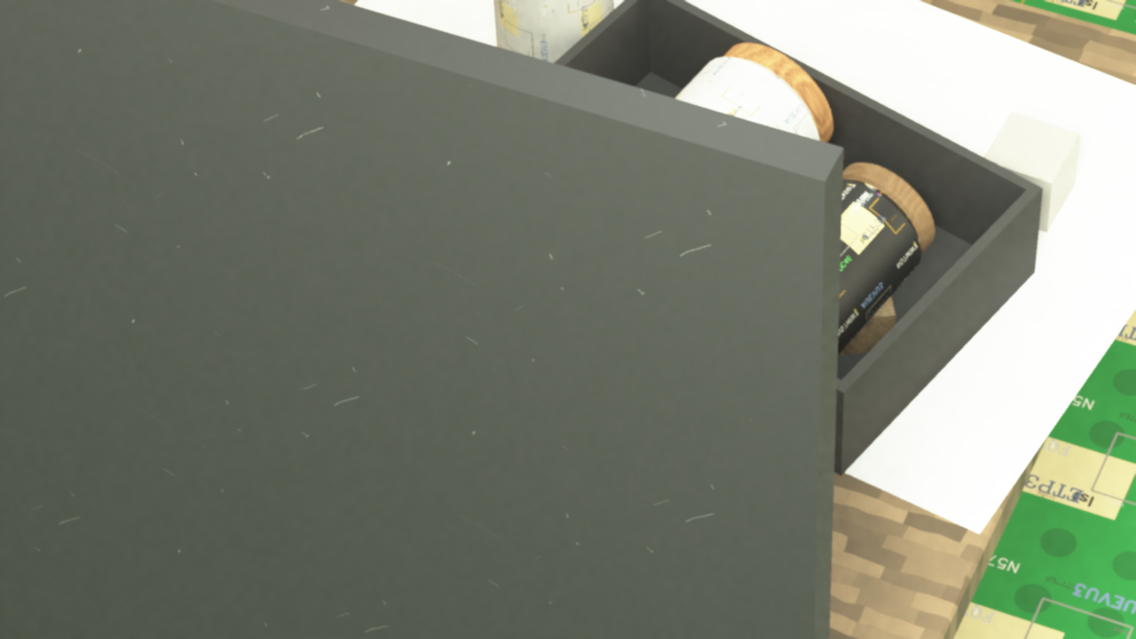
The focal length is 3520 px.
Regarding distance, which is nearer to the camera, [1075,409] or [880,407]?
[880,407]

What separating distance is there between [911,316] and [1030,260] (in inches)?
5.36

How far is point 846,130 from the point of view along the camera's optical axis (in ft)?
7.13

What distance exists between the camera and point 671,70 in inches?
88.86

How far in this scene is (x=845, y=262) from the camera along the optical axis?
203.2cm

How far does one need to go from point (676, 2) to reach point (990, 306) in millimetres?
283

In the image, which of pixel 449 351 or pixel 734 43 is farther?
pixel 734 43

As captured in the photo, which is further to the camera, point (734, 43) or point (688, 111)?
point (734, 43)

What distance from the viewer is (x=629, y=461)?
157.4 cm

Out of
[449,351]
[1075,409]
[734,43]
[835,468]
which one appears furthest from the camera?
[1075,409]

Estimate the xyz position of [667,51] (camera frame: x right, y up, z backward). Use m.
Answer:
(0.064, 0.171, -2.246)

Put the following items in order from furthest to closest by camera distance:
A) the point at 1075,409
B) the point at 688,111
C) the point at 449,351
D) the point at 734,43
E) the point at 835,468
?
1. the point at 1075,409
2. the point at 734,43
3. the point at 835,468
4. the point at 449,351
5. the point at 688,111

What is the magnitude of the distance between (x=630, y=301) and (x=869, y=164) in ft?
1.99

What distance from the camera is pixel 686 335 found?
1492mm

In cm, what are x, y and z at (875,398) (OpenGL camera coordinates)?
(17.8, -4.5, -203.7)

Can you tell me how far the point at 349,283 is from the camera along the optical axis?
1568 millimetres

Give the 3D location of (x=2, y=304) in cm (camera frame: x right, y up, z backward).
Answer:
(-27.3, 0.7, -170.2)

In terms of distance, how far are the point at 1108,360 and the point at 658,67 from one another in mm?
775

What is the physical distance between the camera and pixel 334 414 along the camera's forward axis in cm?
164.8

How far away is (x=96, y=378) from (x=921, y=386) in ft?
1.89

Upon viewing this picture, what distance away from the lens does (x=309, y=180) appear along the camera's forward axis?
152.7cm

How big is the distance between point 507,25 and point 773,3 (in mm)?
205

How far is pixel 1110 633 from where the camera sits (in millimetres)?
2724
